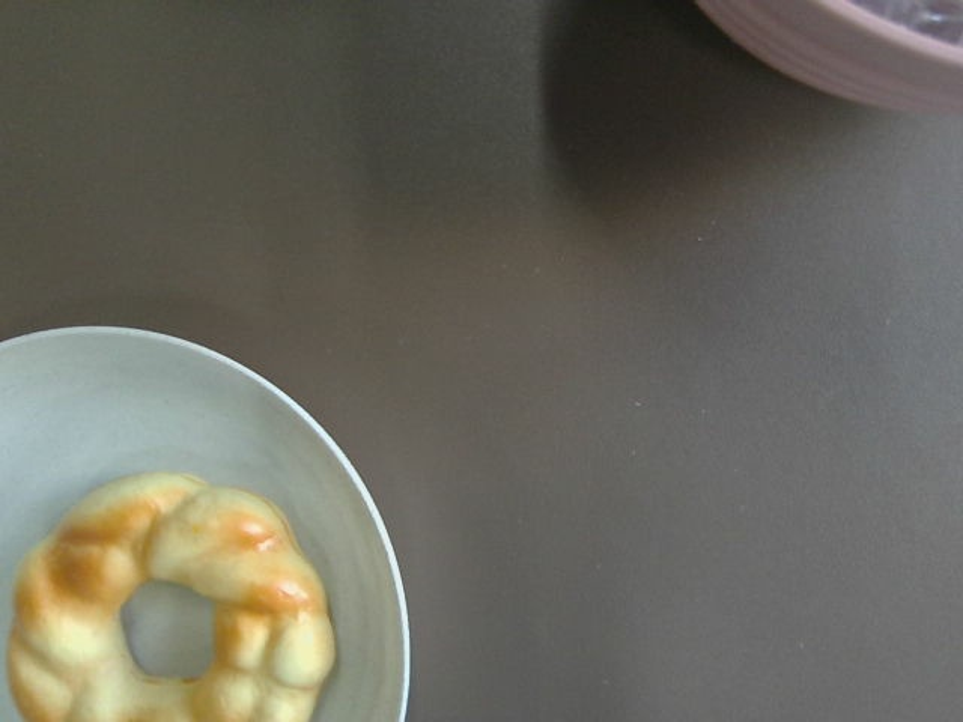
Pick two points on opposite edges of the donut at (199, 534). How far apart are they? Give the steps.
Physical size: about 8.6 cm
Edges: (14, 597), (325, 597)
Apparent size = 325 - 14 = 311 px
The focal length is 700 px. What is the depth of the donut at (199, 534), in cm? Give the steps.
Distance = focal length * physical size / apparent size = 700 * 8.6 / 311 = 19.4 cm
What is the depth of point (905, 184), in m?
0.190
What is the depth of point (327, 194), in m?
0.204
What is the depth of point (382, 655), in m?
0.199
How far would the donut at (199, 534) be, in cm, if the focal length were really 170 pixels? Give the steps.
Distance = focal length * physical size / apparent size = 170 * 8.6 / 311 = 4.7 cm
